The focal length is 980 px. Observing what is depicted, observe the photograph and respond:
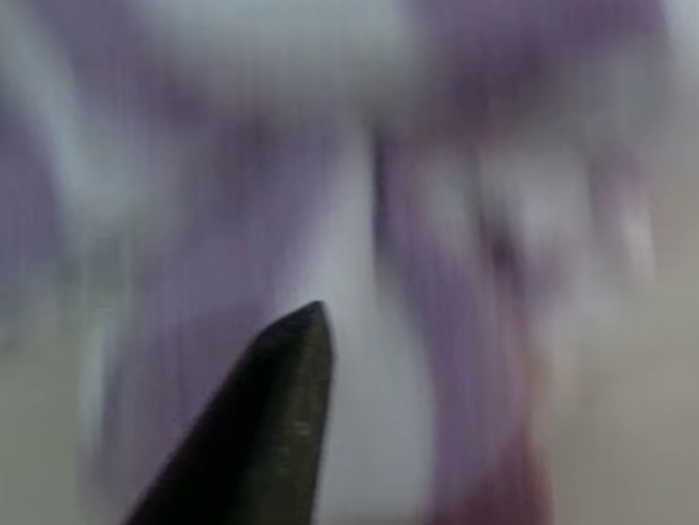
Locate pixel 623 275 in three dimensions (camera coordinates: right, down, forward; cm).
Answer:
(5.6, 0.2, 19.7)

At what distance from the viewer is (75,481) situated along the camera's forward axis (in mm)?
188

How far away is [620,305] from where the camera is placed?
19.8 centimetres

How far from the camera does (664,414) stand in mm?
200

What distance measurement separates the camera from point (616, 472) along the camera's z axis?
0.200 meters

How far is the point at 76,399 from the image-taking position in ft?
0.609

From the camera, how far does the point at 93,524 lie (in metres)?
0.192

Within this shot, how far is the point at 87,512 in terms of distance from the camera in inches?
7.50

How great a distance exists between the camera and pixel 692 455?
20.1 cm

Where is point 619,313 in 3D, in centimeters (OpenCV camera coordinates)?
(5.6, 1.0, 19.8)

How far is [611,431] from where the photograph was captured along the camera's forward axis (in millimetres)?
199
